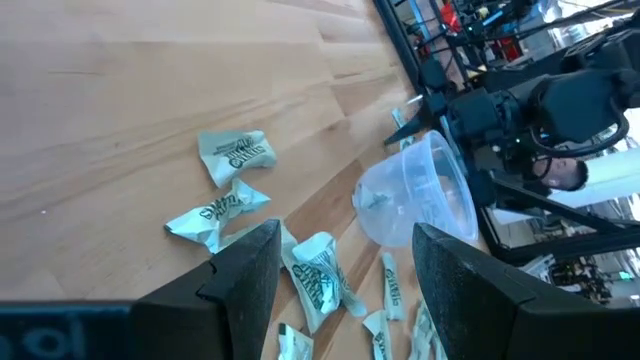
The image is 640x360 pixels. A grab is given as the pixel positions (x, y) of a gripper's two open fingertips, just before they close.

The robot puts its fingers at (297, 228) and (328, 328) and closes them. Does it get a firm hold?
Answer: Yes

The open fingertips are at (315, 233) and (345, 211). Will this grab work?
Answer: No

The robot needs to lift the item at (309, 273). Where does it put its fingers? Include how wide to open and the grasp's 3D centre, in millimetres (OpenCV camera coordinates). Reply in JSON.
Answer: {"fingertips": [[279, 227], [338, 330]], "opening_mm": 84, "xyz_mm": [-8, 65, 218]}

